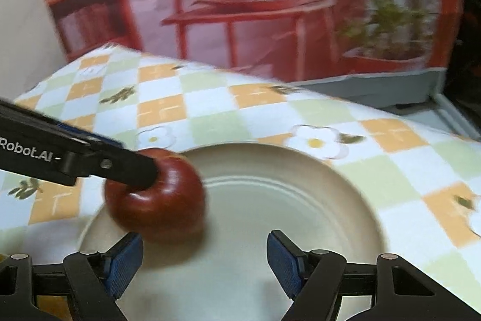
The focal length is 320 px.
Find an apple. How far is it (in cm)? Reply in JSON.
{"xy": [169, 206], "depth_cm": 18.1}
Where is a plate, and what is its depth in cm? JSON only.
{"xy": [304, 197], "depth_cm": 22.2}
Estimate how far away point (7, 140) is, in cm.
10.0
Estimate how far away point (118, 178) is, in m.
0.167
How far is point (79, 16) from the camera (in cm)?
70.0
